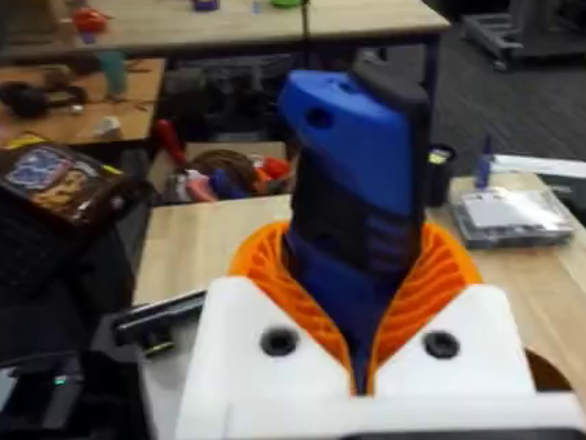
<question>How far is the spot at (474, 218) from me, looking through this camera? (Unit: m) Round it.</question>
<answer>That's 0.8 m.</answer>
<question>Out of the spot at (48, 51) and the spot at (188, 317), which is closer in?</question>
<answer>That would be the spot at (188, 317).</answer>
<question>Which of these two is further from the camera: the spot at (542, 66), the spot at (251, 170)?</question>
<answer>The spot at (542, 66), it's more distant.</answer>
<question>farther from camera: the spot at (23, 200) or the spot at (577, 70)?</question>
<answer>The spot at (577, 70) is more distant.</answer>
<question>Measure the spot at (577, 70) to the spot at (48, 51), straight line. (Unit: m) Round it.</question>
<answer>About 3.7 m, straight-line.</answer>
<question>How far apart, point to point, are the spot at (188, 317) and the spot at (474, 218)? (Unit: m) Round it.</question>
<answer>It's about 0.6 m.</answer>
<question>Next, the distance between the spot at (542, 66) and the spot at (251, 170). (Unit: m) Round it.</question>
<answer>Just about 3.6 m.</answer>
